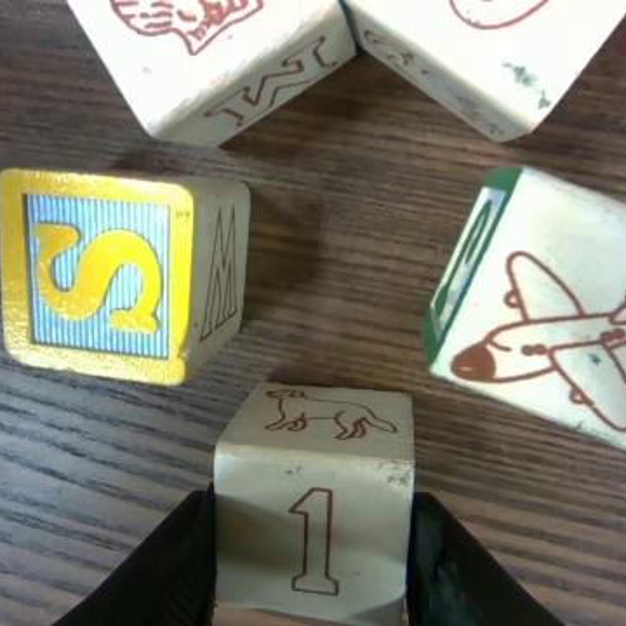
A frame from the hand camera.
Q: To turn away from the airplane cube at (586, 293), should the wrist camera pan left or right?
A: Left.
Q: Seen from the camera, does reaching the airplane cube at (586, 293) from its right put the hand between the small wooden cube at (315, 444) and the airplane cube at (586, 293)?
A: No.
